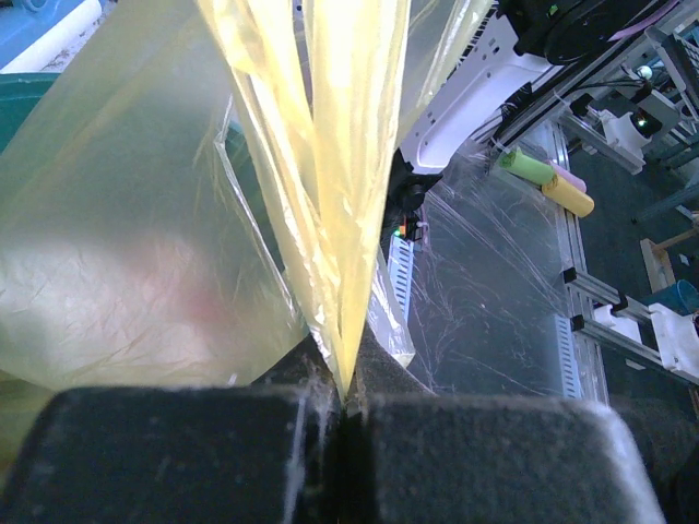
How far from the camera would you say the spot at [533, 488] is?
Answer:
0.030 m
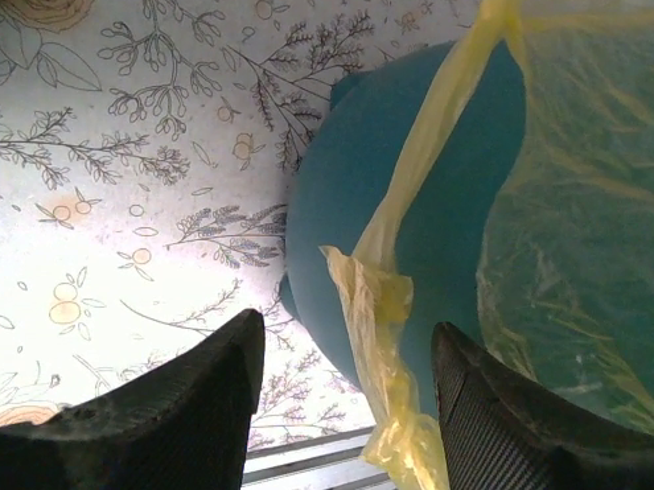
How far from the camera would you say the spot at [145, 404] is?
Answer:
0.081 m
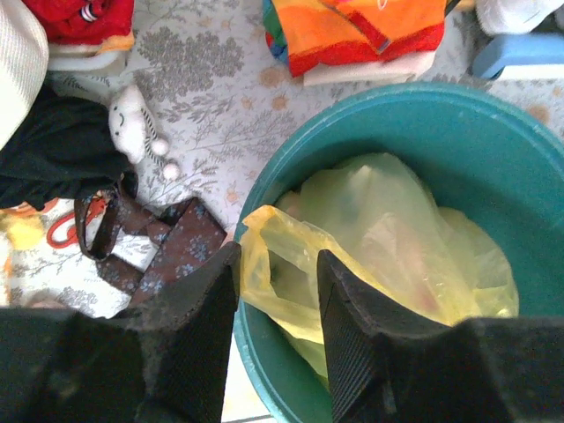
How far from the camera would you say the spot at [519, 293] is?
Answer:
0.281 m
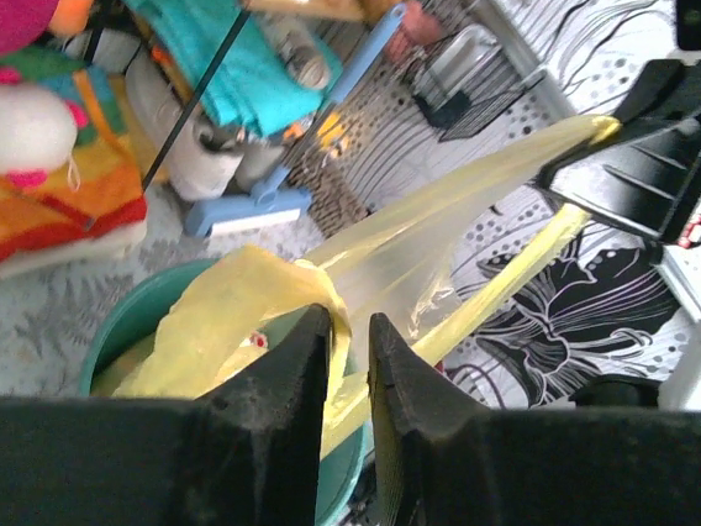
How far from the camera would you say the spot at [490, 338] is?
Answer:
0.965 m
